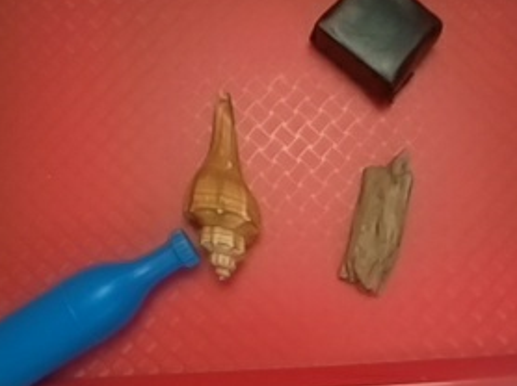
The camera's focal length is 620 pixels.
If the image is given a quarter turn counterclockwise, would the black block at pixel column 378, row 30 end up below or above the blue bottle at pixel column 77, row 321?
above

Which way, right or left, should you tell someone standing in front of the camera and facing it to turn so the flat bark-like fragment at pixel column 378, row 229 is straight ahead?
left

Suppose the blue bottle at pixel column 77, row 321 moved straight down the image without any sideways drift. Would it end up in the left half of the frame?
yes

Suppose the black block at pixel column 378, row 30 gets towed away from the shell at pixel column 220, row 193. Which side of the black block at pixel column 378, row 30 is at the front, left or right?
right

Suppose a haze effect is added that grows stronger toward the top of the picture; which of the shell at pixel column 220, row 193 or the black block at pixel column 378, row 30 looks hazier?
the black block

From the camera's view, which side of the flat bark-like fragment at pixel column 378, row 229 should you push, right or left, to slide it toward the shell at pixel column 220, row 193?
right

